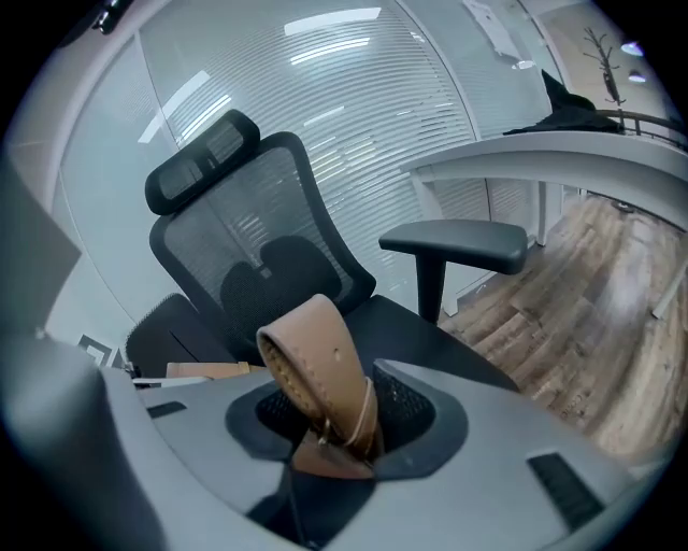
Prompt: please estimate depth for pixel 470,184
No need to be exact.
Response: 552 millimeters.

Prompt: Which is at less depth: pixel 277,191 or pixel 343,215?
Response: Pixel 277,191.

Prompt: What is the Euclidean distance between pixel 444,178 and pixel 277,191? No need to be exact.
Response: 451 millimeters.

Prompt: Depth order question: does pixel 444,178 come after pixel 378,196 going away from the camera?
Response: No.

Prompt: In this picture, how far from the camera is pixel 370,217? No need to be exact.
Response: 572 millimeters.

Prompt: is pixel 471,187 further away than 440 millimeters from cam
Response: Yes.

